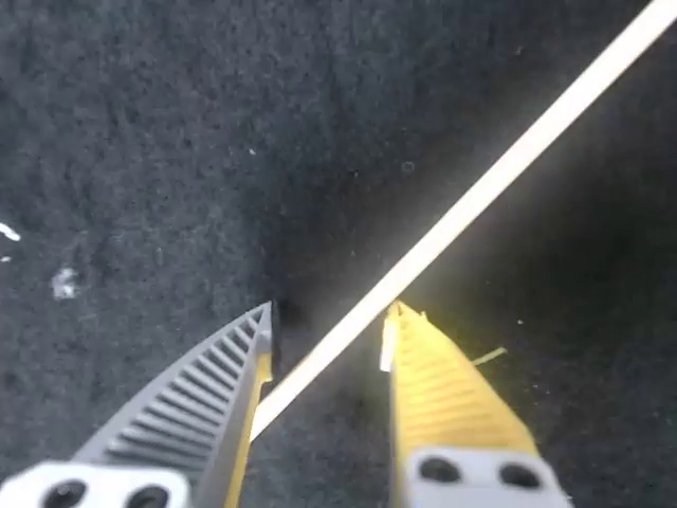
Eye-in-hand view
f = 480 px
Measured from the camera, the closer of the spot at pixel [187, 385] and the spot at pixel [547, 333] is the spot at pixel [187, 385].
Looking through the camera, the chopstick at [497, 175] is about 119 mm away.
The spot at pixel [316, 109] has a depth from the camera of 120 mm.
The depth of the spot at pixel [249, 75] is 119 mm.
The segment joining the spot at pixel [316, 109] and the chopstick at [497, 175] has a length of 48 mm.
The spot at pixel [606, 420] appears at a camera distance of 138 mm.
